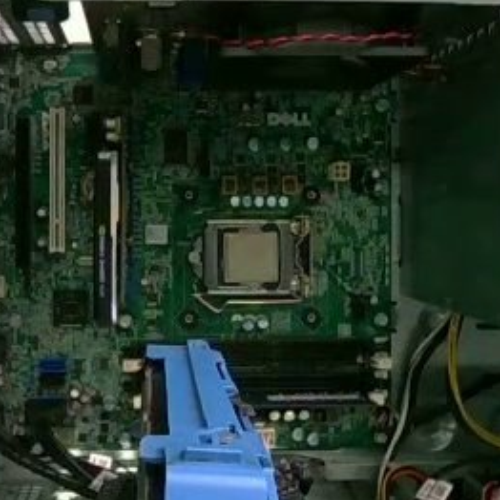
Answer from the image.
physical length of the CPU socket ... 65 mm
the CPU socket physical width ... 46 mm
the CPU socket depth (from camera) ... 455 mm
